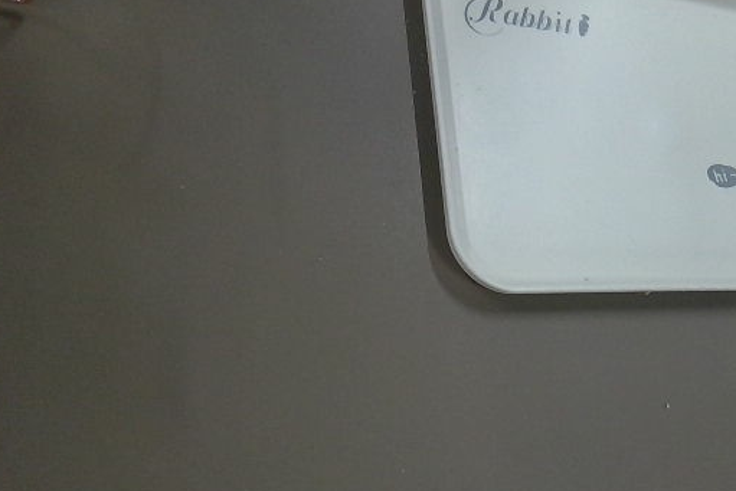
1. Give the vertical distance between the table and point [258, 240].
0mm
